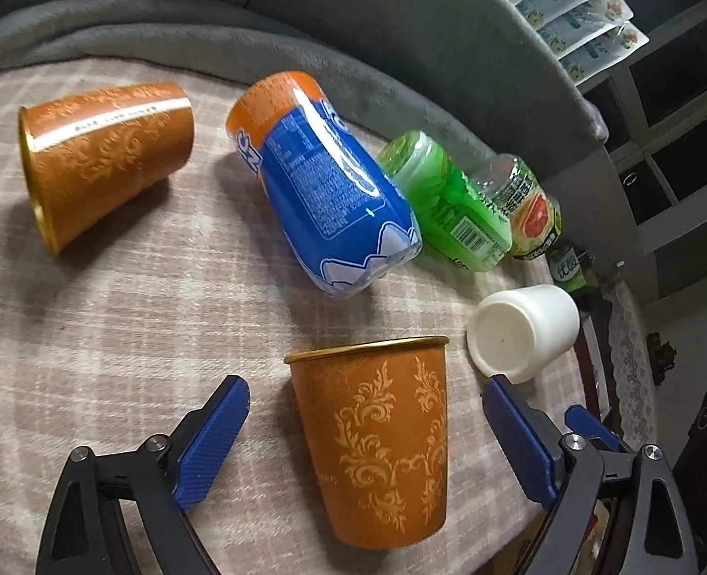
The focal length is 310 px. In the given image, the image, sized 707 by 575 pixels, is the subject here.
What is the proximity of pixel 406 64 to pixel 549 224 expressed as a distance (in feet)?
0.72

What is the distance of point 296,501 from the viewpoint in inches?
4.74

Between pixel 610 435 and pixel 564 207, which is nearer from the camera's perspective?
pixel 610 435

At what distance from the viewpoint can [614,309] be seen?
2.725ft

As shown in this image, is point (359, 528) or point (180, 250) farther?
point (180, 250)

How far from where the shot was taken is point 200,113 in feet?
0.58

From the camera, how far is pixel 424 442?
0.317 feet

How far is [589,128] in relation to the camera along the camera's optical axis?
303 millimetres

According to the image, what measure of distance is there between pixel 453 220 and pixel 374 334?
0.10m

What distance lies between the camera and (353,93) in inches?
9.26

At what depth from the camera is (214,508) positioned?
100 mm

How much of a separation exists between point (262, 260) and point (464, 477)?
0.19 meters

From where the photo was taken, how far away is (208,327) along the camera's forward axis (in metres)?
0.14

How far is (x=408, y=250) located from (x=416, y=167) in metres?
0.07

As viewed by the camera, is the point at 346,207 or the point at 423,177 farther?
the point at 423,177

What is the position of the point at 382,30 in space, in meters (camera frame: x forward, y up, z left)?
(0.209, 0.234, -0.023)

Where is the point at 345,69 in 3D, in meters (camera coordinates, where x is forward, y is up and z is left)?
(0.218, 0.186, 0.009)
